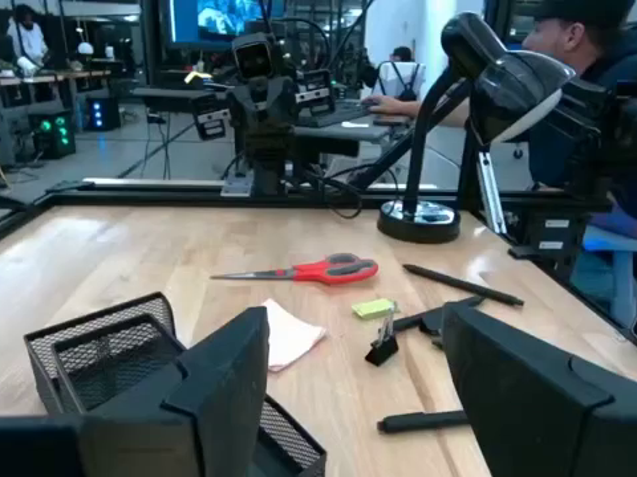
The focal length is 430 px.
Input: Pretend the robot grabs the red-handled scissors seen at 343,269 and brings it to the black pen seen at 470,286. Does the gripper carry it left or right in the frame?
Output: right
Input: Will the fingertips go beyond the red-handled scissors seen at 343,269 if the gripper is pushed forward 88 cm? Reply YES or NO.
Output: YES
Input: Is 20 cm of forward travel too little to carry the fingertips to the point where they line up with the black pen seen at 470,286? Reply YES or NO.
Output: YES
